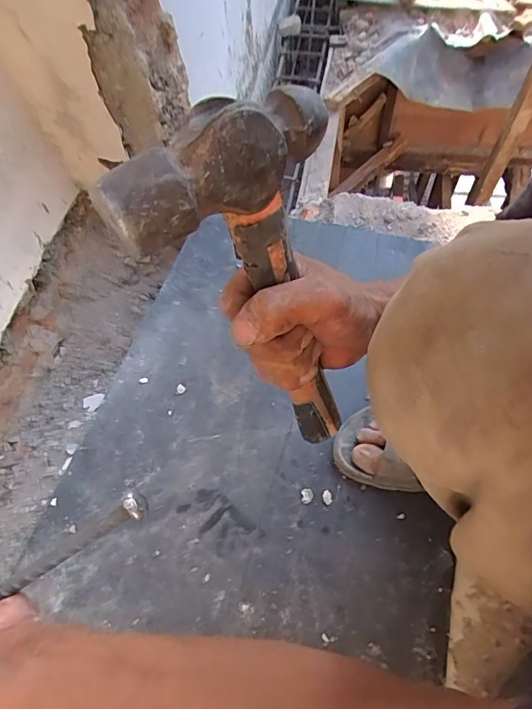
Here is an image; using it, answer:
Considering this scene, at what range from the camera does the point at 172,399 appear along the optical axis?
614mm

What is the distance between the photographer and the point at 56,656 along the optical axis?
254 millimetres

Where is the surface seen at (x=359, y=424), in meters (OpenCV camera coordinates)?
(0.124, 0.092, 0.573)

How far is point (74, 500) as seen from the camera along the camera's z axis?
0.552m

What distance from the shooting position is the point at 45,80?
1.795 ft

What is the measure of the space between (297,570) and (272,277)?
0.388m

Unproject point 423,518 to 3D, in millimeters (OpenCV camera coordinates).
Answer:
(192, 200, 527)

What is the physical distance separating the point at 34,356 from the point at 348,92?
1077 mm

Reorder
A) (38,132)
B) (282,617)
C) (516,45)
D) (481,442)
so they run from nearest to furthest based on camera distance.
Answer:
1. (481,442)
2. (282,617)
3. (38,132)
4. (516,45)

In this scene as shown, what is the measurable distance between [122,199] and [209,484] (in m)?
0.444

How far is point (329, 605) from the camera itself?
0.479 m

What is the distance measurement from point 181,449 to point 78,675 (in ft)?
1.117

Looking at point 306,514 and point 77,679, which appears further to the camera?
point 306,514

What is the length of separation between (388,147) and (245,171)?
1662 mm

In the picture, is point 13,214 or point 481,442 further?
point 13,214

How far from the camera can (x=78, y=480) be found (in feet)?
1.857

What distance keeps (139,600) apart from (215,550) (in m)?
0.100

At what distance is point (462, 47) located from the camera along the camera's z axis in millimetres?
1365

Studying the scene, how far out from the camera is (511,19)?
4.558 ft

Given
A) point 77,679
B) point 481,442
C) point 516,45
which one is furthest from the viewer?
point 516,45

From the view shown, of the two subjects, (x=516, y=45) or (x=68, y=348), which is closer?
(x=68, y=348)

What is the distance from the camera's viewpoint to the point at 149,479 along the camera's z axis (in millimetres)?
561

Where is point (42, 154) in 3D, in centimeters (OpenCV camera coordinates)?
(-32.0, -28.7, 62.1)
